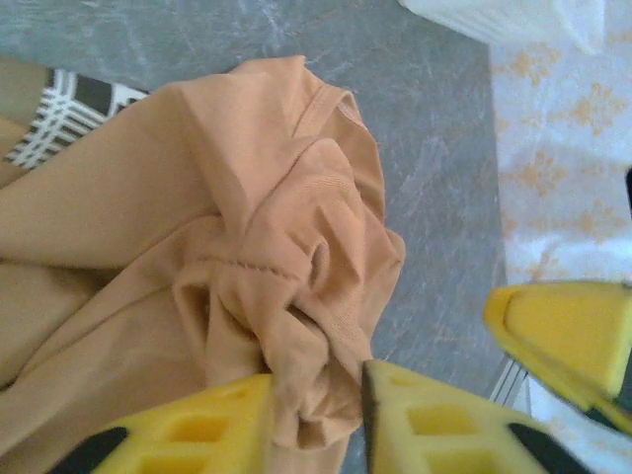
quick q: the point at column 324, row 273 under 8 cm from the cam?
no

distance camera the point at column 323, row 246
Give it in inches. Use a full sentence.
The point at column 323, row 246 sits 4.3 in from the camera.

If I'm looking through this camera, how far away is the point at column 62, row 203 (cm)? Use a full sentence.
The distance from the camera to the point at column 62, row 203 is 10.6 cm.

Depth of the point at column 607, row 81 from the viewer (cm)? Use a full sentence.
Measured from the camera, the point at column 607, row 81 is 43.5 cm away.

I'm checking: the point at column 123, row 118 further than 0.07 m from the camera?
yes

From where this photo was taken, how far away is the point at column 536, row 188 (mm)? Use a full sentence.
The camera sees the point at column 536, row 188 at a depth of 519 mm.

